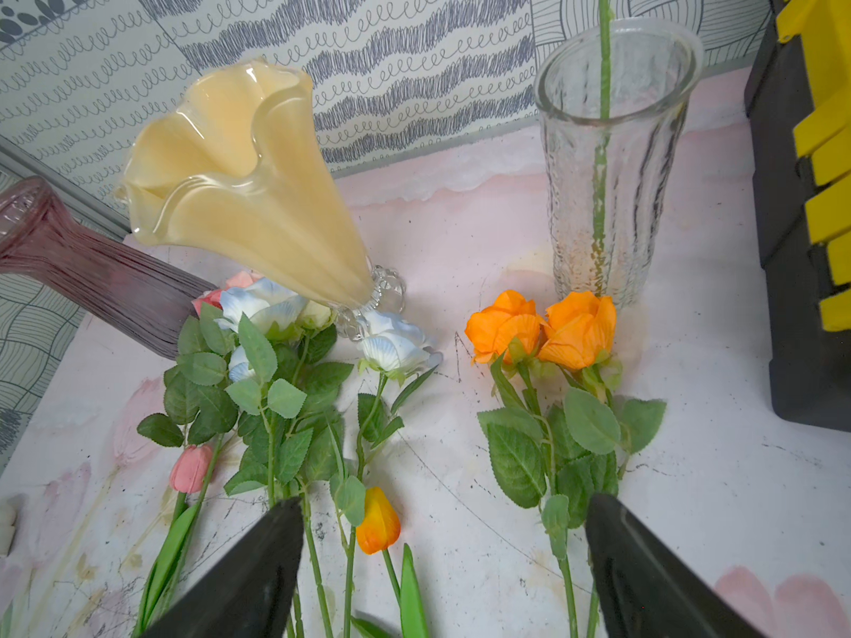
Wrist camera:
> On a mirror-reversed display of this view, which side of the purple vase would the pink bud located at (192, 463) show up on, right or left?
Left.
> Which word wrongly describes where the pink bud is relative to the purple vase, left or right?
Left.
